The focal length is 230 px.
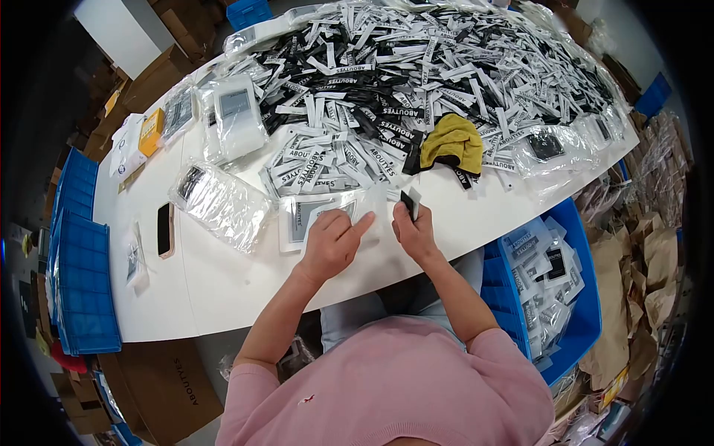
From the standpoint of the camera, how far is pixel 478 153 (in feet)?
1.455

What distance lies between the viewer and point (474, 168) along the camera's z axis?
441 millimetres

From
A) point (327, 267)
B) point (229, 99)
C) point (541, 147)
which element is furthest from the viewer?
point (229, 99)

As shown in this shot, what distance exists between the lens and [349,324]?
50.8 centimetres

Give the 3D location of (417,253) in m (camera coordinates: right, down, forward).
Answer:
(0.098, 0.047, 0.337)

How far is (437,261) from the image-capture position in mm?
342

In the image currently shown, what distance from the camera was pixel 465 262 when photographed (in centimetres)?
55.9

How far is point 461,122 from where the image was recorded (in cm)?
47.3

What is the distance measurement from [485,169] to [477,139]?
7.6cm

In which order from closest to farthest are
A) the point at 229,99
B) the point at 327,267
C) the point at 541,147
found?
1. the point at 327,267
2. the point at 541,147
3. the point at 229,99

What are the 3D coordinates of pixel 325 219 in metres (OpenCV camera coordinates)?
(-0.040, -0.004, 0.326)

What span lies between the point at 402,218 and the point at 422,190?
19.4 centimetres

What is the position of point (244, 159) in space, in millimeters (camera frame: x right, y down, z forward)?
(-291, -169, 547)

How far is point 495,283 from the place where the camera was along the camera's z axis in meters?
0.609

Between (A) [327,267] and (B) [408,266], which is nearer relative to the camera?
(A) [327,267]

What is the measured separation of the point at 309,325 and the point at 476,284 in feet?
1.735

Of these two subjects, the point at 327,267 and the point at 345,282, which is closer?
the point at 327,267

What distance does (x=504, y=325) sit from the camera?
1.900 ft

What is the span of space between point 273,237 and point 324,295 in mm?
169

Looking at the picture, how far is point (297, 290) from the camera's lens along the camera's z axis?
12.66 inches

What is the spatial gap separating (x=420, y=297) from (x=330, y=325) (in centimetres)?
25.9

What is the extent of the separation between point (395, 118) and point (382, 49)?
291mm

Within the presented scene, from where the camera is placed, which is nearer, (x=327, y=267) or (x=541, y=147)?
(x=327, y=267)
